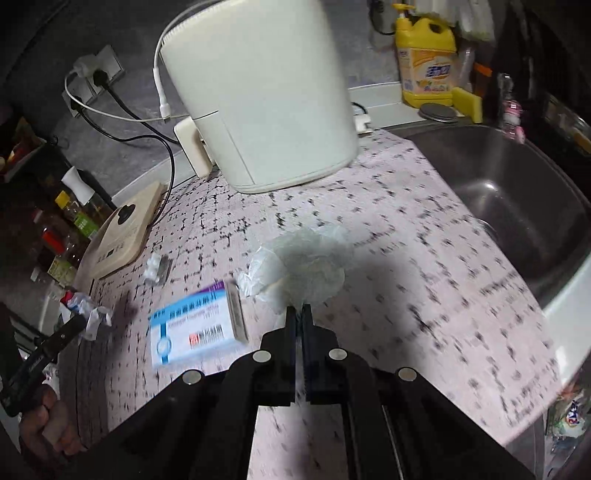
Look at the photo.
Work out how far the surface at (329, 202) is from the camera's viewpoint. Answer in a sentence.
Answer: The estimated depth of the surface at (329, 202) from the camera is 263 millimeters.
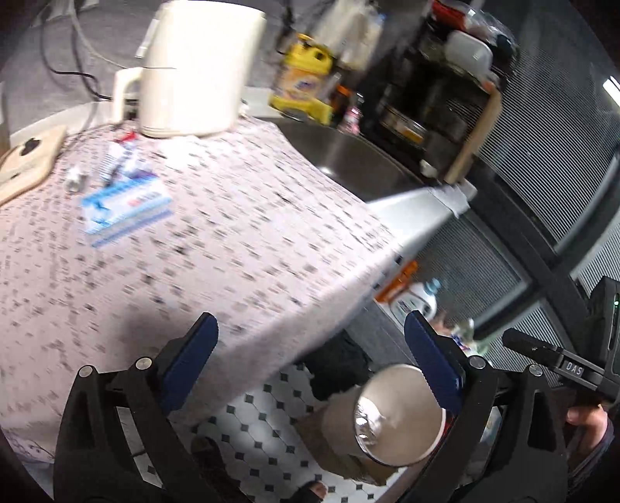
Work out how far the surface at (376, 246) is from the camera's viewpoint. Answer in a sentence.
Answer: The estimated depth of the surface at (376, 246) from the camera is 311 millimeters.
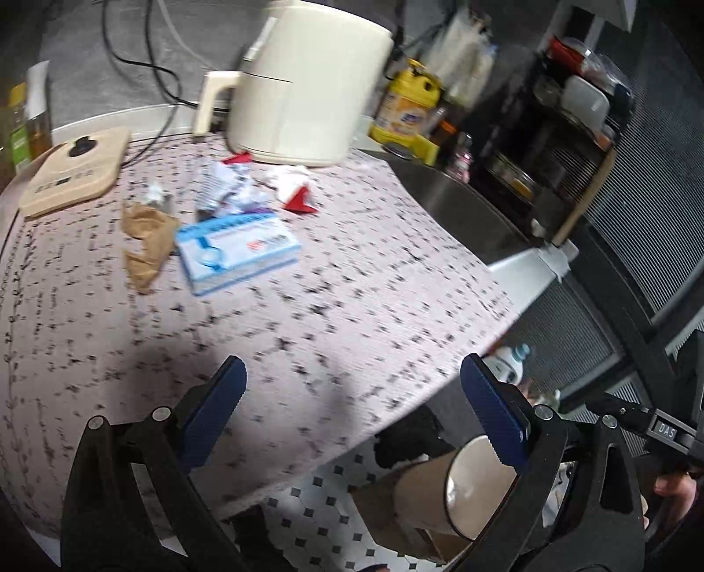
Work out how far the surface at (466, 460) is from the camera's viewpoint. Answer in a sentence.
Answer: The estimated depth of the surface at (466, 460) from the camera is 426 millimeters.
